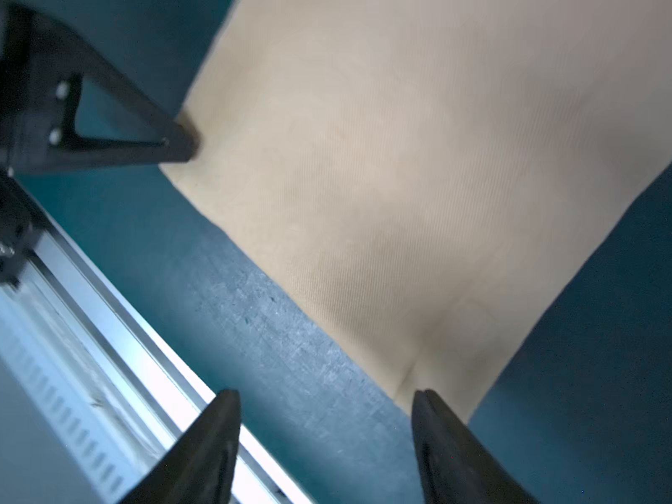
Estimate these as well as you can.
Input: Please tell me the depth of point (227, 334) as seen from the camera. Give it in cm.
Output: 18.9 centimetres, roughly.
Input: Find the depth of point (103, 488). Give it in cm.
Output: It's 21.2 centimetres away.
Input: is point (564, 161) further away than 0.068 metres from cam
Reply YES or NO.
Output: YES
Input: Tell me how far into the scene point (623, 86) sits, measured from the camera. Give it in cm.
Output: It's about 14.0 centimetres away.
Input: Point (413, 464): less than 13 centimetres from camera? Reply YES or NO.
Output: NO
